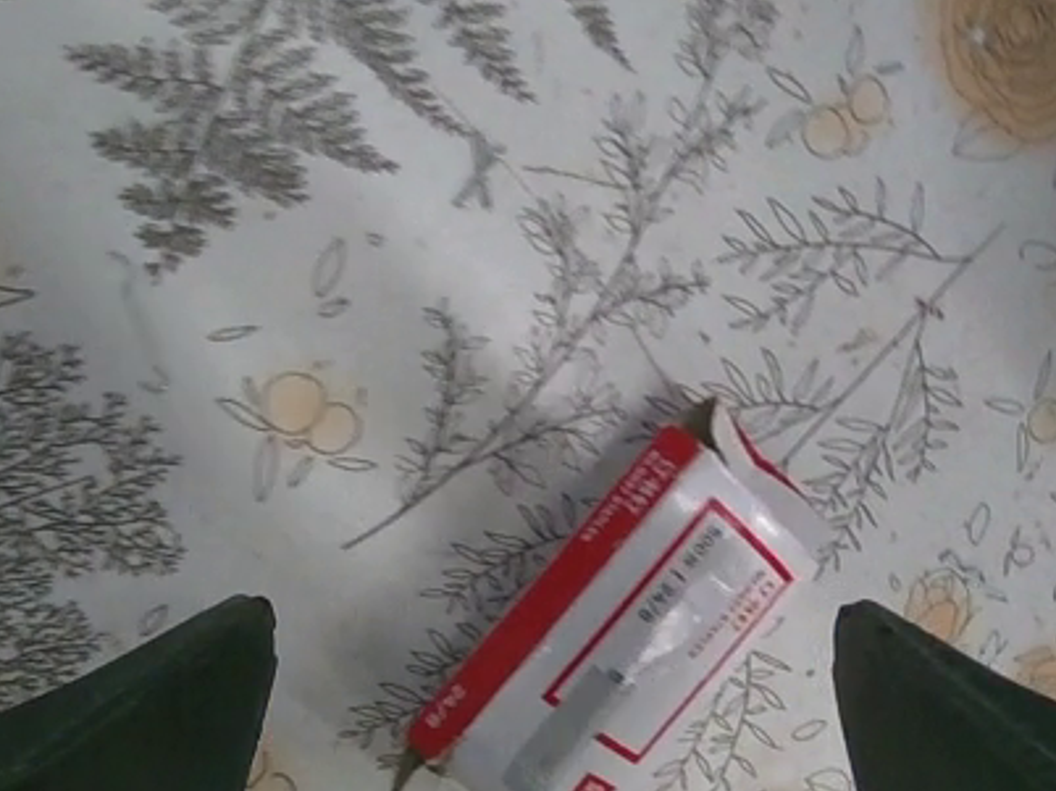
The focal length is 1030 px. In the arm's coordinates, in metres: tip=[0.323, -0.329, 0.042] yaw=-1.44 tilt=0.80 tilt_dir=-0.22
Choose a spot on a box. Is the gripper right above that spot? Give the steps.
Box: at (552, 723)
Where the gripper would land: (491, 573)
Error right in the image ≈ 0.005 m
Error up in the image ≈ -0.022 m
Image right, in the arm's axes = (cos(yaw), sin(yaw)) = (cos(-1.44), sin(-1.44)) = (0.130, -0.991)
Image up, in the arm's axes = (-sin(yaw), cos(yaw)) = (0.991, 0.130)
Move = error right × image right + error up × image up = 0.005 × (0.130, -0.991) + (-0.022) × (0.991, 0.130) = (-0.021, -0.008) m
Target = tip + move = (0.323, -0.329) + (-0.021, -0.008) = (0.302, -0.337) m
Distance to move = √((-0.021)² + (-0.008)²) = 0.022 m
Lined up (within 0.02 m)? 0.022 ≥ 0.02, so no
